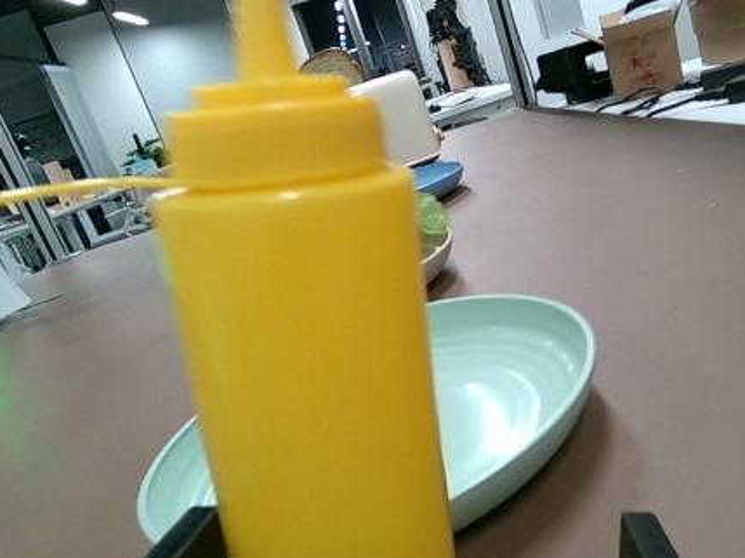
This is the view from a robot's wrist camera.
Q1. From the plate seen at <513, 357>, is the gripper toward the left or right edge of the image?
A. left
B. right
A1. A

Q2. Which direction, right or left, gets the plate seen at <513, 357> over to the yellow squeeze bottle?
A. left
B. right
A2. A

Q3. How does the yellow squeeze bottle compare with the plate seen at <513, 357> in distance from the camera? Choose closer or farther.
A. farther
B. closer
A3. B

